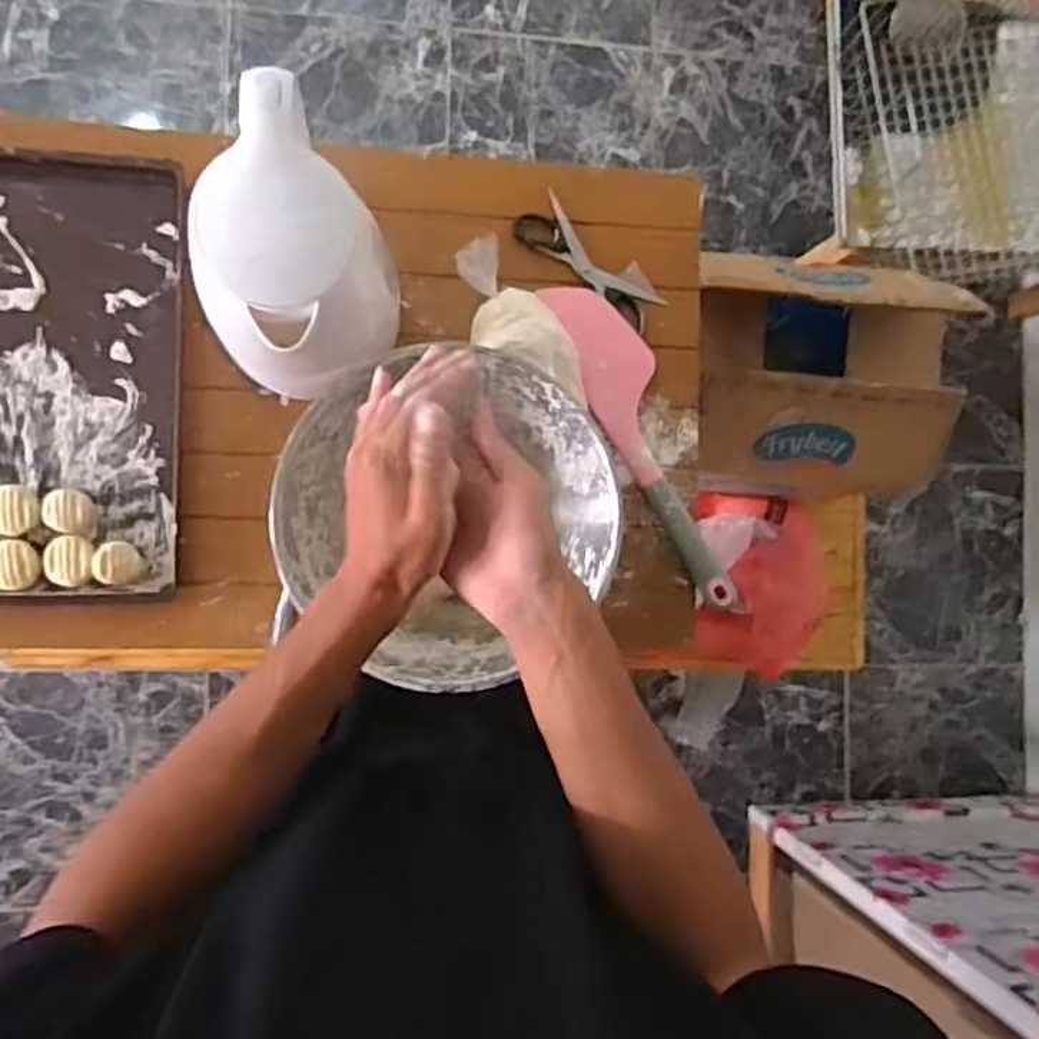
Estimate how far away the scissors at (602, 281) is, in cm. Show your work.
Edges: (515, 220), (644, 331)
Real span across the view ~ 15.7 cm
Apparent span = sqrt((644 - 515)**2 + (331 - 220)**2) = 170 px
Focal length ~ 820 px
Distance from the camera = focal length * real span / apparent span = 820 * 15.7 / 170 = 75.7 cm
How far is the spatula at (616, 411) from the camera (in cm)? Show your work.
Edges: (578, 287), (723, 609)
Real span across the view ~ 31.9 cm
Apparent span = sqrt((723 - 578)**2 + (609 - 287)**2) = 353 px
Distance from the camera = focal length * real span / apparent span = 820 * 31.9 / 353 = 74.1 cm
